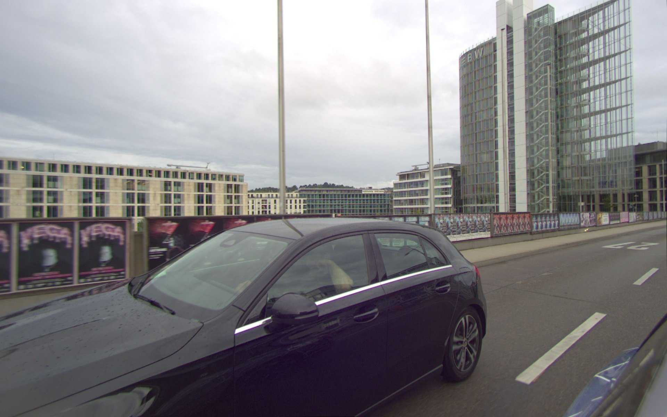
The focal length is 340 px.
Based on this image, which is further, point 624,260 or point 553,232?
point 553,232

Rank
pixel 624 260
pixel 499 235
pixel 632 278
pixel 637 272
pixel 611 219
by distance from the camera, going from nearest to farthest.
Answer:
pixel 632 278, pixel 637 272, pixel 624 260, pixel 499 235, pixel 611 219

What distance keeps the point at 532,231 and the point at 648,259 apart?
5427mm

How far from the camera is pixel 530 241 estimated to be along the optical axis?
14034 mm

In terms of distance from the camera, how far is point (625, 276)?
7.43 metres

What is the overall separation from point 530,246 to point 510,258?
8.37ft

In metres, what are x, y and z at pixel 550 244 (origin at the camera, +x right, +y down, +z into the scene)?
(8.39, 1.45, 13.05)

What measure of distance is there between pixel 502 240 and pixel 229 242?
42.0 ft

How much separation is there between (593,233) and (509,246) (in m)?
10.1

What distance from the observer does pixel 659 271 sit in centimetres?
816

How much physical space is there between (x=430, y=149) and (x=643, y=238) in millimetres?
14149

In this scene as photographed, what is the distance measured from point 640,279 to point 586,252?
544 cm

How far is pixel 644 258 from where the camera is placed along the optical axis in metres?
10.5

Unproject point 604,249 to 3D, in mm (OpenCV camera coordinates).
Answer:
(10110, 1589, 12639)

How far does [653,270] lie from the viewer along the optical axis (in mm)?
8215

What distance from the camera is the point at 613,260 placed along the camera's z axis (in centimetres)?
1001

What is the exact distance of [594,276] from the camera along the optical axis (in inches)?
298

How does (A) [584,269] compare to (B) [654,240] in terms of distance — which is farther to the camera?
(B) [654,240]

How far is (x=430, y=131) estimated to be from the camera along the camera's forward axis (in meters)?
11.2

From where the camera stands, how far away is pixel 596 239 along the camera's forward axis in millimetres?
16582

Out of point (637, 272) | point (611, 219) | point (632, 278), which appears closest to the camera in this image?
point (632, 278)

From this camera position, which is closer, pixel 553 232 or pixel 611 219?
pixel 553 232

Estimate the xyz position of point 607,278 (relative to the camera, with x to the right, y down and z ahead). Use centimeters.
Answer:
(596, 151, 738)
